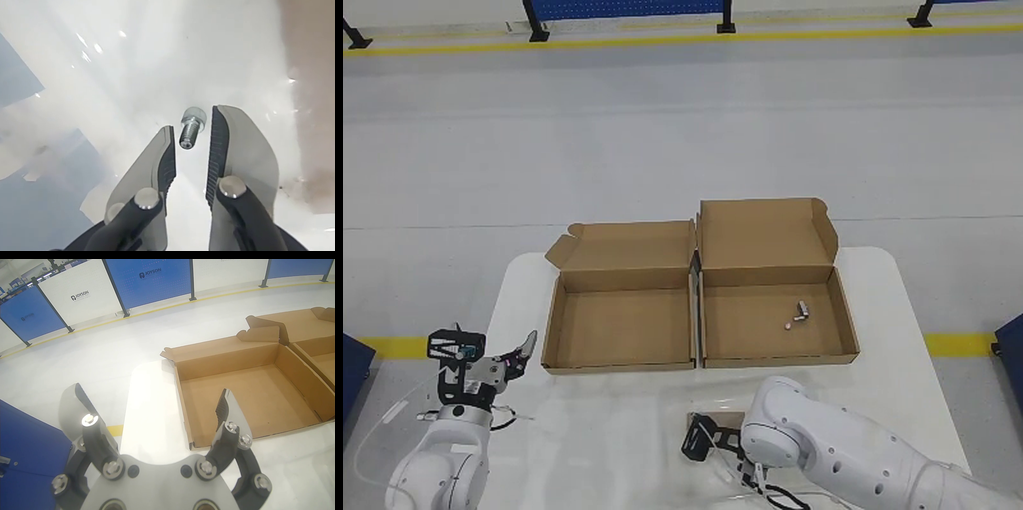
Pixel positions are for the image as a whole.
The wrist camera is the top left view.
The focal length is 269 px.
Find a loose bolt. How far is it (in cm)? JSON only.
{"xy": [188, 135], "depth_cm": 13.3}
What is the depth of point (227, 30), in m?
0.111
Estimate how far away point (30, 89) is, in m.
0.146
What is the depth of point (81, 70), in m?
0.134
